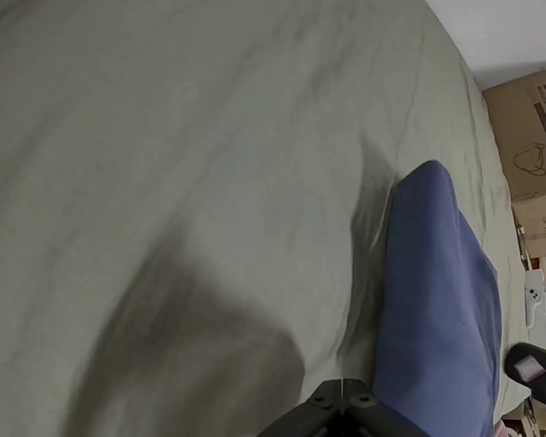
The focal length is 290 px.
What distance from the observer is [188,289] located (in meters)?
0.095

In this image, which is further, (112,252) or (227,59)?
(227,59)

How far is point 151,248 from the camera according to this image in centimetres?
9.2

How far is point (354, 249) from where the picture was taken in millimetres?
151

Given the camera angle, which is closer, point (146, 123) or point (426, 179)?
point (146, 123)

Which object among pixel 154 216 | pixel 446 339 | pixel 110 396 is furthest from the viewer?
pixel 446 339

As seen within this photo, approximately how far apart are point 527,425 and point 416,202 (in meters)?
1.474

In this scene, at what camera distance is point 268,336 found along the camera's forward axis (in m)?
0.107

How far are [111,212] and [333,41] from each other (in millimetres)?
203

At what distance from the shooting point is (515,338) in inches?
15.65

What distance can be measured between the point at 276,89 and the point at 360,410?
15.2 cm

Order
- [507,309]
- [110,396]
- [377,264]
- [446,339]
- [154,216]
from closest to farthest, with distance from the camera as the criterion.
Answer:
[110,396] < [154,216] < [446,339] < [377,264] < [507,309]

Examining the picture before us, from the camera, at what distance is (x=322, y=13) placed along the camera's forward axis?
0.207 meters

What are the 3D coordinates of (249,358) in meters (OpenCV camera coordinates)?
(-0.011, 0.052, 0.099)

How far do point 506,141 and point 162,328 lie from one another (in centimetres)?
112.5

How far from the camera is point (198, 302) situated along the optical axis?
3.77 inches

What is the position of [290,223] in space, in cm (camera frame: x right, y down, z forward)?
(0.8, 0.2, 13.0)

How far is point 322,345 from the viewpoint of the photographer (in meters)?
0.120

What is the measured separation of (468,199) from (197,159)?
355mm

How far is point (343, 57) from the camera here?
0.204 metres

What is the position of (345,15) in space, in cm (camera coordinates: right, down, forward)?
(5.6, -20.2, 23.4)

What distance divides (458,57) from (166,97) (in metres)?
0.989

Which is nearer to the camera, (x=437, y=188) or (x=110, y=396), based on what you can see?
(x=110, y=396)
